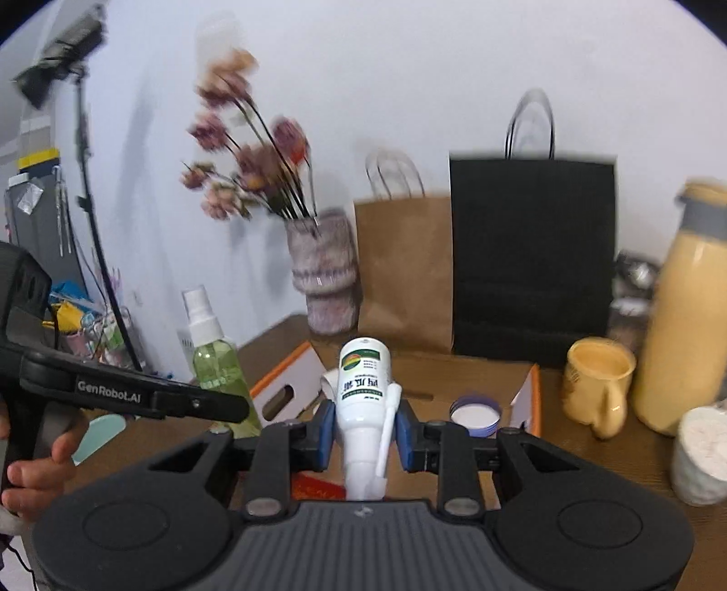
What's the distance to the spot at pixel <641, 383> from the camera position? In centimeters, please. The depth is 33.6 cm.
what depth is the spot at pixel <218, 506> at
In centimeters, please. Maybe 5.3 cm.
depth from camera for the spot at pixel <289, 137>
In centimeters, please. Its depth is about 46.0 cm.
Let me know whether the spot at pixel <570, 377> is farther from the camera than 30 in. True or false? False
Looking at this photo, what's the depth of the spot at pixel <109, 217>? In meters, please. Roughly 1.303 m from the viewpoint.
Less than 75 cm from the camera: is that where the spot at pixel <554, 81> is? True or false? True
